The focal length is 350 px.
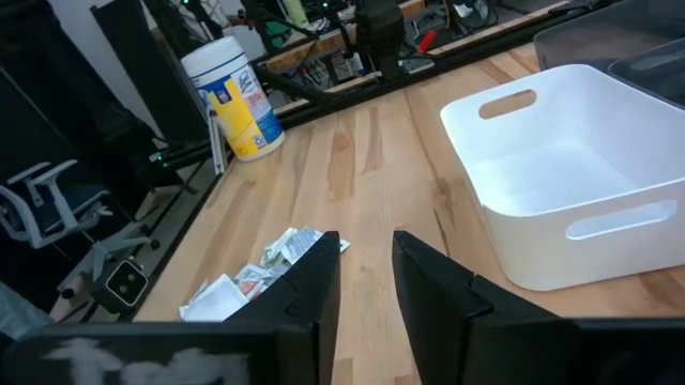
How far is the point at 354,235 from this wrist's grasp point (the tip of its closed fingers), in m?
0.268

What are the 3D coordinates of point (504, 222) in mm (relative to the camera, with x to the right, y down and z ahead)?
(101, 20, 213)

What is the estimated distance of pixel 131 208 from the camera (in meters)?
2.934

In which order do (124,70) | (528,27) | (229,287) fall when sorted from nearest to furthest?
(229,287)
(528,27)
(124,70)

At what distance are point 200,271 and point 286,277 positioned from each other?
400 mm

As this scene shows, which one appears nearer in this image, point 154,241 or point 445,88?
point 445,88

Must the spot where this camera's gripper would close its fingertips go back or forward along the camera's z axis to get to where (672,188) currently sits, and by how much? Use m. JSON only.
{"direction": "forward", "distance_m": 0.073}

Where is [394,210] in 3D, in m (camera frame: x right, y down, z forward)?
(0.059, 0.023, 0.387)

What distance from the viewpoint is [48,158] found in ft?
7.826

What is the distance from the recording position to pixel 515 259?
0.770 feet

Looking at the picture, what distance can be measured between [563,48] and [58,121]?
3115 mm

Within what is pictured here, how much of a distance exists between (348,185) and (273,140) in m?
0.262

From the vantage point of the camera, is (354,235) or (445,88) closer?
(354,235)

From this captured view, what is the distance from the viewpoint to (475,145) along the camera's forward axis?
0.377 metres

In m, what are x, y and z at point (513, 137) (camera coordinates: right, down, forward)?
(0.185, -0.056, 0.371)

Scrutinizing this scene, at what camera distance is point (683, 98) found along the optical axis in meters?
0.317

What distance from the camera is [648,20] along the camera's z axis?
41.3cm

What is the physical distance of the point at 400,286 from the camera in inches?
3.79

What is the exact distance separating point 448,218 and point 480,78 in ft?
1.164

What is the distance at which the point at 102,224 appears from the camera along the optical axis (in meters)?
2.536

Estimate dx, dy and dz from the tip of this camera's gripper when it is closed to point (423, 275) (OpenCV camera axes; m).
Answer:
(0.008, 0.001, -0.031)

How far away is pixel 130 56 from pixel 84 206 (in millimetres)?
1865

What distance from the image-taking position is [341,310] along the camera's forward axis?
0.986ft

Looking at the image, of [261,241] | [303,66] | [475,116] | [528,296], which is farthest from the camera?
[303,66]

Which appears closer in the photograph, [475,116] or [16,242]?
[475,116]

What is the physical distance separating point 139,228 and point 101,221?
0.256m

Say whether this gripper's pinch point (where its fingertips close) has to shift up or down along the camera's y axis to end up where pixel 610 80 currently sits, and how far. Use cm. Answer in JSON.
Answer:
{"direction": "up", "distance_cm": 10.8}
